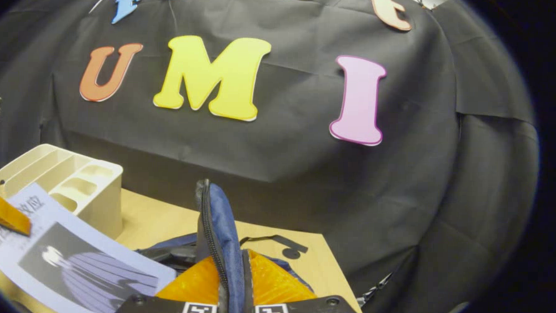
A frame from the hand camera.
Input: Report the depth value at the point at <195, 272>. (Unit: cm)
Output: 8.9 cm
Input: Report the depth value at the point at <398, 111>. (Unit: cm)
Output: 56.2 cm
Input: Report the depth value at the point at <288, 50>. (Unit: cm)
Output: 57.3 cm
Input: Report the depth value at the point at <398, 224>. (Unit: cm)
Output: 61.7 cm
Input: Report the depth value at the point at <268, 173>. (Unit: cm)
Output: 60.5 cm
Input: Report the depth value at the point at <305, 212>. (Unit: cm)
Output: 63.9 cm
